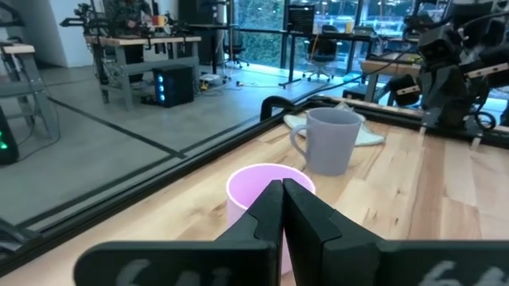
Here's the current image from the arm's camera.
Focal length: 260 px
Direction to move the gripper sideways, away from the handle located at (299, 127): left.
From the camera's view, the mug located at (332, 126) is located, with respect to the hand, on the right.
